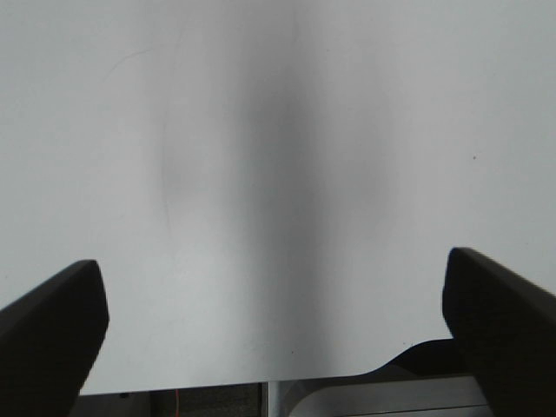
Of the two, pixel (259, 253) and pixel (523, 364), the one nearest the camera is pixel (523, 364).
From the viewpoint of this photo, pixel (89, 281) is 0.11 m away.
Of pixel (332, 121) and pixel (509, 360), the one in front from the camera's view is pixel (509, 360).
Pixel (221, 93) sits 0.29 m from the camera.
